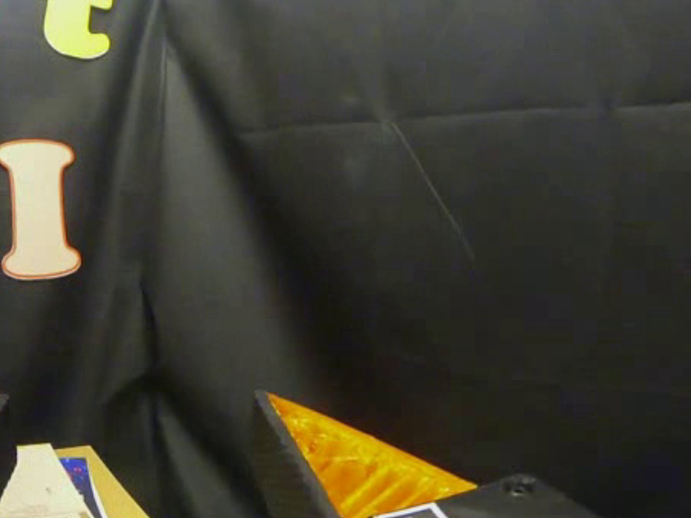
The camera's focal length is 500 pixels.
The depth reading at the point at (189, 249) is ninety-five centimetres.
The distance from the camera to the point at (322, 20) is seventy-six centimetres.
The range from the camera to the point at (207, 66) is ninety-four centimetres.
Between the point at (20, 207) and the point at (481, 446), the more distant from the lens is the point at (20, 207).
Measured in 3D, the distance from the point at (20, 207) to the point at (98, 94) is thirty-seven centimetres.
